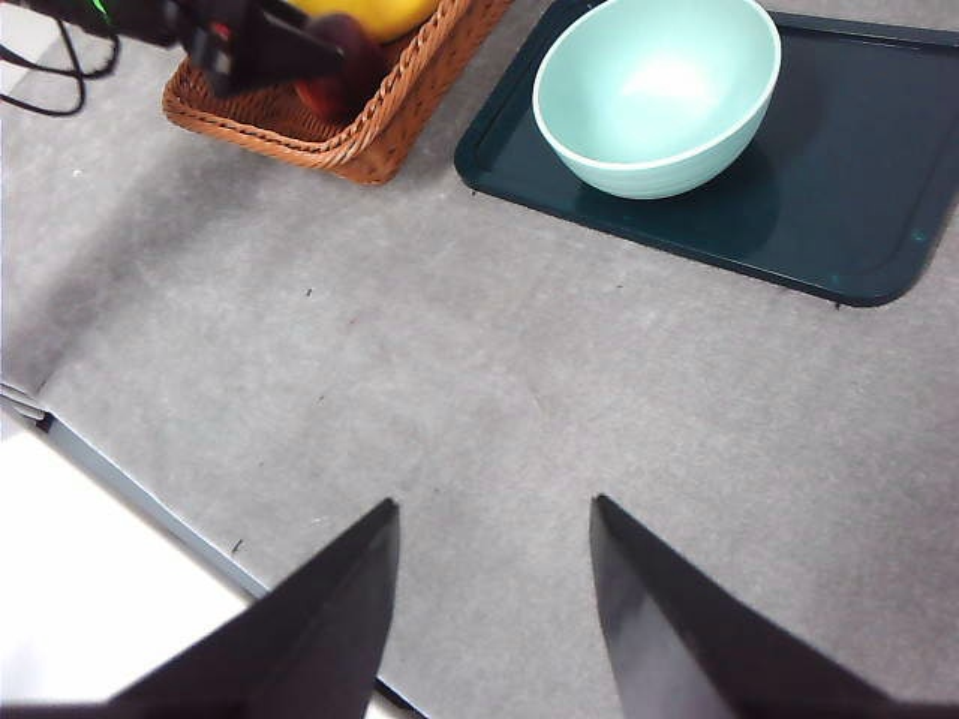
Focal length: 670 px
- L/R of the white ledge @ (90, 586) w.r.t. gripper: Left
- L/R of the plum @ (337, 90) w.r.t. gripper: Left
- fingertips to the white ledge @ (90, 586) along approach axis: 8 in
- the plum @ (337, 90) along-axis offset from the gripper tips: 14 in
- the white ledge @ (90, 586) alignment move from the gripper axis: Left: 9 in and down: 8 in
